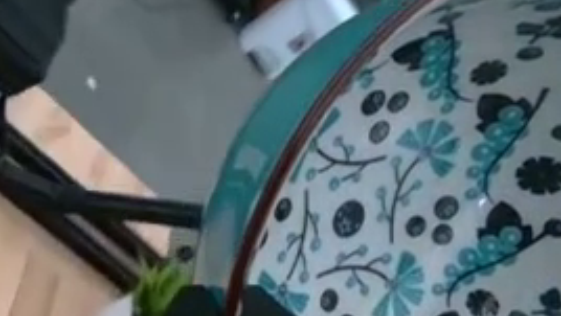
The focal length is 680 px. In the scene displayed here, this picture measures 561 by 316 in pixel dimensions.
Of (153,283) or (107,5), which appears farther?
(107,5)

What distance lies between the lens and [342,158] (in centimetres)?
15.8

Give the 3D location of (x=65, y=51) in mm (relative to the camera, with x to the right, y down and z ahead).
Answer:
(-826, -412, 2538)

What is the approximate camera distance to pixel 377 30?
0.108 metres

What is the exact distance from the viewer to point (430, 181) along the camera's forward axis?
17.4 cm

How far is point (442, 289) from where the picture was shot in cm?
17.7

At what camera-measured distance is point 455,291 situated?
17.8 cm

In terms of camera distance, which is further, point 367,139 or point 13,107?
point 13,107

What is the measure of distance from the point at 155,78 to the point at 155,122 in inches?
11.31

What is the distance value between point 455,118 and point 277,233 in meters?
0.054

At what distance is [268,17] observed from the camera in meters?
4.023

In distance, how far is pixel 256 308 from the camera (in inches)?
3.70

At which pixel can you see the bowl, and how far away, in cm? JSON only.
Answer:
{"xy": [411, 273], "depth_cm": 17.4}

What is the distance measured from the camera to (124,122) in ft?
8.744

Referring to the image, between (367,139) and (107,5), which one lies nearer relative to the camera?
(367,139)

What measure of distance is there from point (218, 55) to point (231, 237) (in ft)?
12.507

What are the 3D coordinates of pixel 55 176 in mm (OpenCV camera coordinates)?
(-244, 20, 707)

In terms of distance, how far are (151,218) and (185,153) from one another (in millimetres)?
2318
